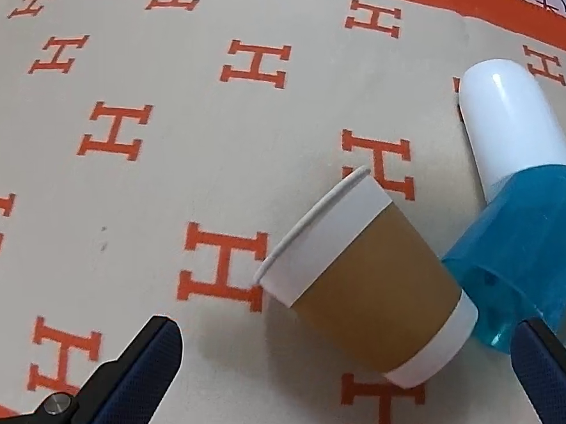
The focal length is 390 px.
Prompt: If the white tumbler @ (516, 121) were nudged slightly to the right from the camera's view, would the white tumbler @ (516, 121) and the brown-sleeved paper cup end up further apart or closer together?
(a) further apart
(b) closer together
Response: a

Prompt: If this photo were turned upside down, would the brown-sleeved paper cup show up to the left or right of the blue tumbler @ (528, 249)?
(a) right
(b) left
Response: a

Prompt: Trimming one side off the image so that the white tumbler @ (516, 121) is cut out, which side goes, the left or right?
(a) left
(b) right
Response: b

Prompt: Is the horizontal gap from the orange-and-cream H-patterned cloth @ (87, 133) to the right edge bigger than half the image width?
(a) yes
(b) no
Response: a

